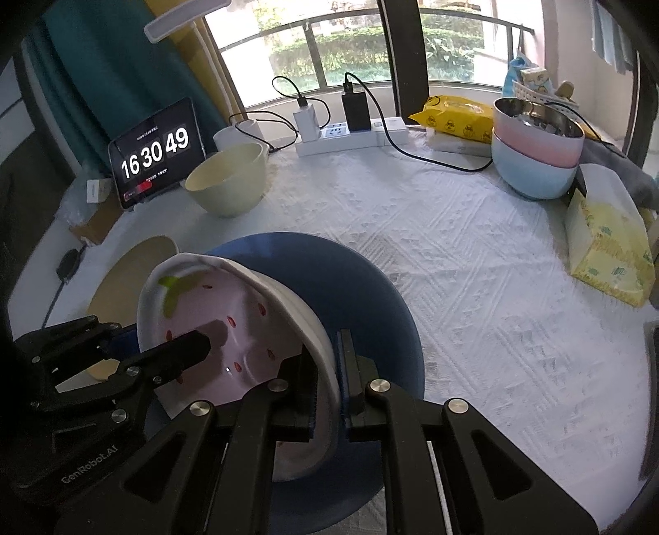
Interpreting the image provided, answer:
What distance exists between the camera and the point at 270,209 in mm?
316

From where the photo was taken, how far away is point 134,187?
1.376 feet

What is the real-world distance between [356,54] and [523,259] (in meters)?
1.882

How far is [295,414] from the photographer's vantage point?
6.9cm

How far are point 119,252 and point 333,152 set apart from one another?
424 millimetres

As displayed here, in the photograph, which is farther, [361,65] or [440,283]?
[361,65]

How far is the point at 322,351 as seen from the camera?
0.087 metres

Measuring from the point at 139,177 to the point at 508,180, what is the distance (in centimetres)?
65.0

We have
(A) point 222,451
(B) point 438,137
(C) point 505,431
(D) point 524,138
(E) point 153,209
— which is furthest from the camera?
(E) point 153,209

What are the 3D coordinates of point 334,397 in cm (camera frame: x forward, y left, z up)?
(8.0, -0.3, -4.5)

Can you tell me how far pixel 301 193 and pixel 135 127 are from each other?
1.441 feet

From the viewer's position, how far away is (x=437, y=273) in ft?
0.663

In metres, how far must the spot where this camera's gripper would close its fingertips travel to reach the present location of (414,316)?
0.087

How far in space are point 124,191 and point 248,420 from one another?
601 millimetres

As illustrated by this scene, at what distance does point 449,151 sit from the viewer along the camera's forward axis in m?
0.313

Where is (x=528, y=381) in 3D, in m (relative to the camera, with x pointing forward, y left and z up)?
(0.124, -0.145, -0.080)

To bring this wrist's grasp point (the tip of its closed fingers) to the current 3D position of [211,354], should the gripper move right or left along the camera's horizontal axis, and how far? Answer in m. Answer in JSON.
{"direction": "left", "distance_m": 0.074}

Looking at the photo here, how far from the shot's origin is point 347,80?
11.93 inches

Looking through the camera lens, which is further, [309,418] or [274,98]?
[274,98]

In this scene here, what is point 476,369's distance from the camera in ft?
0.475

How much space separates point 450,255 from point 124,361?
248 mm

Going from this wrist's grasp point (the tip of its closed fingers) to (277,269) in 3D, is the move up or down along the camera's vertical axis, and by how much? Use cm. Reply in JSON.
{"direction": "up", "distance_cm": 3.6}

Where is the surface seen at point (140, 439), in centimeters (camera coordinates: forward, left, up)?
(6.0, 7.0, -6.5)

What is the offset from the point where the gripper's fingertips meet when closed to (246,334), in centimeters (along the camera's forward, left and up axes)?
(1.8, 5.0, -0.4)

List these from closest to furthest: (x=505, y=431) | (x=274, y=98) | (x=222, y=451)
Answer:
1. (x=222, y=451)
2. (x=505, y=431)
3. (x=274, y=98)

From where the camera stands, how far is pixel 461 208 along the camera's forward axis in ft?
0.796

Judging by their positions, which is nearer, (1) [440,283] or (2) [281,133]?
(1) [440,283]
